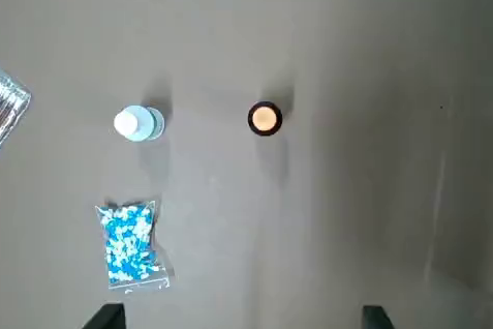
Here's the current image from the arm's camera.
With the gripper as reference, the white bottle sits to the left.
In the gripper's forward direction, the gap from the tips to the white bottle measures 35.4cm.
